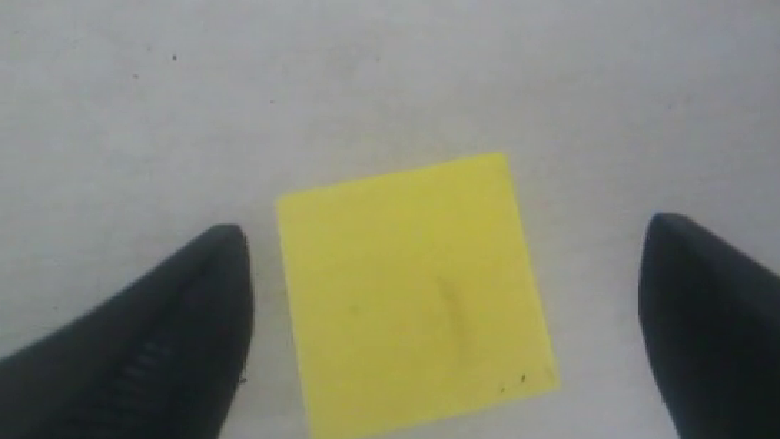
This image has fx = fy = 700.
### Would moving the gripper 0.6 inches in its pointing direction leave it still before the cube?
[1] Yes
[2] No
[1]

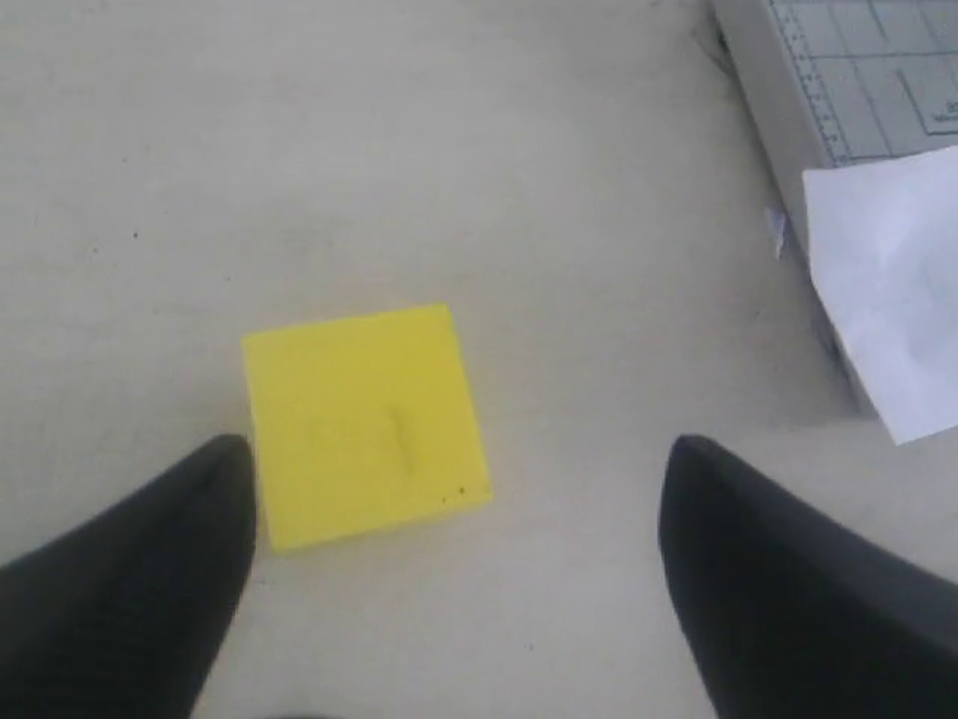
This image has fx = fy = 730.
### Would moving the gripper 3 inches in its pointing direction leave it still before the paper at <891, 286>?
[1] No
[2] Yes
[2]

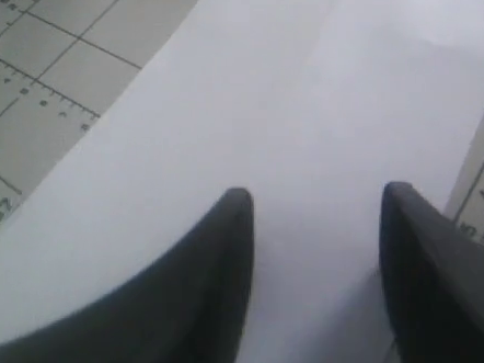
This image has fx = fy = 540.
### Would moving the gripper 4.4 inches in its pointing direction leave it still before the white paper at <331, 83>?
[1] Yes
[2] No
[2]

